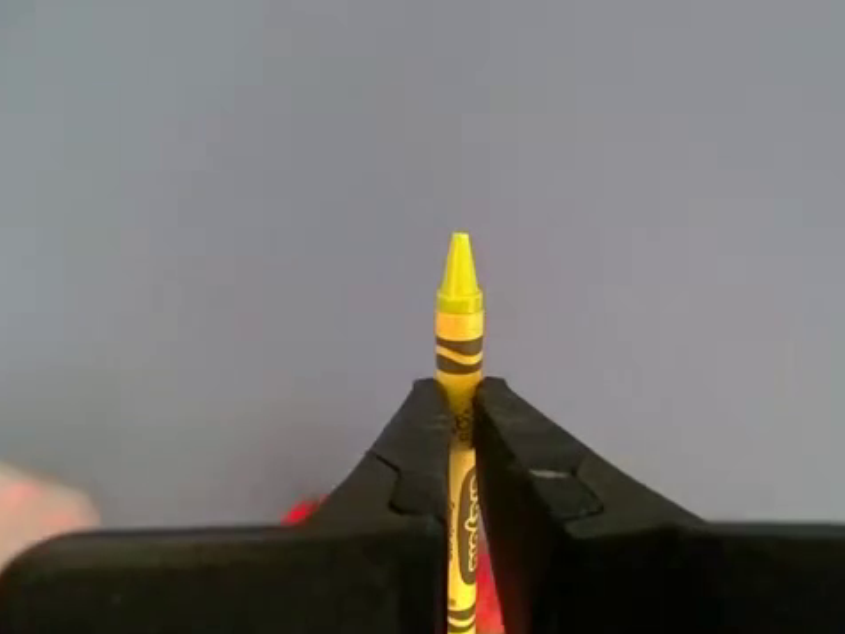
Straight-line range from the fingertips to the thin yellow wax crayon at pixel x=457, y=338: 0.02 m.
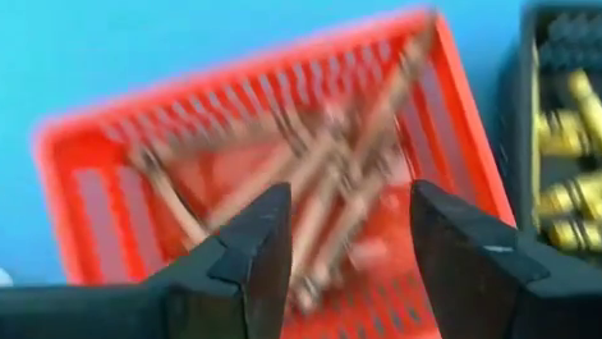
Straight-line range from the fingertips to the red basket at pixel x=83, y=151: 0.11 m.
